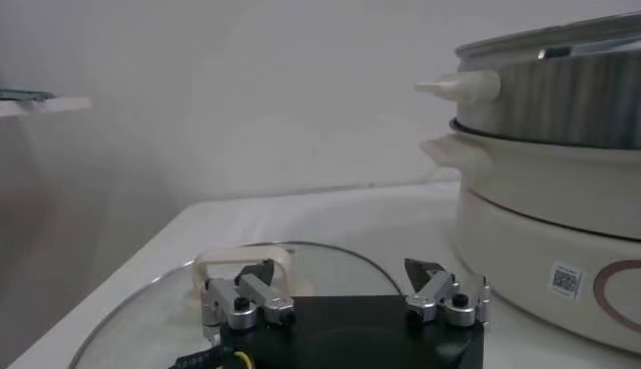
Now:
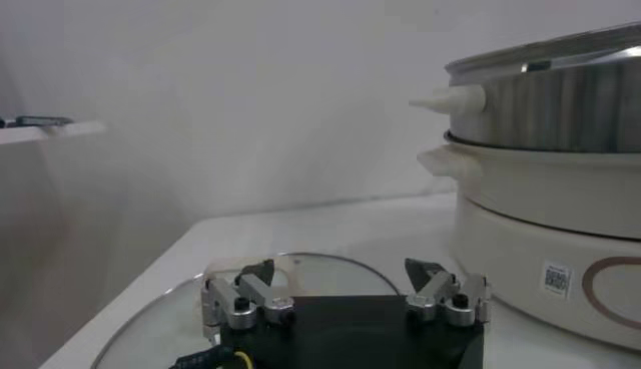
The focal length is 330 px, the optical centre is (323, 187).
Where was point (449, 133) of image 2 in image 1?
[455, 122]
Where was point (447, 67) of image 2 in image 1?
[458, 51]
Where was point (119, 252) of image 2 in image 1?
[107, 234]
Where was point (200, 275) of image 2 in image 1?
[190, 263]
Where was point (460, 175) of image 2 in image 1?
[466, 167]
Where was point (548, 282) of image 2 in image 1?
[556, 282]
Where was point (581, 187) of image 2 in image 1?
[600, 185]
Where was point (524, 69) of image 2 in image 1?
[541, 55]
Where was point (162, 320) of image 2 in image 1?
[150, 310]
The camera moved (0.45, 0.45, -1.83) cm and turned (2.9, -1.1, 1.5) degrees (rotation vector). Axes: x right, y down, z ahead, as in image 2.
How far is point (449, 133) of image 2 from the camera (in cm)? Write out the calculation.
Match in image 1: (455, 122)
Lens distortion: small
With the camera's turn undone = (455, 122) rotated by (-2.9, 1.1, -1.5) degrees = (460, 135)
Disparity in x = 460 - 449 = 11 px
Pixels from centre = 460 - 323 = 137 px
Depth = (focal length · move right - pixels from centre · move ahead) / disparity = (330 · 0.45 - 137 · (-1.83)) / 11 = (148.5 - (-250.71)) / 11 = 399.21 / 11 = 36.3 cm
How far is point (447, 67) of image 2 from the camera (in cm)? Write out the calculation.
Match in image 1: (458, 51)
Lens distortion: small
With the camera's turn undone = (458, 51) rotated by (-2.9, 1.1, -1.5) degrees = (459, 66)
Disparity in x = 459 - 447 = 12 px
Pixels from centre = 459 - 323 = 136 px
Depth = (focal length · move right - pixels from centre · move ahead) / disparity = (330 · 0.45 - 136 · (-1.83)) / 12 = (148.5 - (-248.88)) / 12 = 397.38 / 12 = 33.1 cm
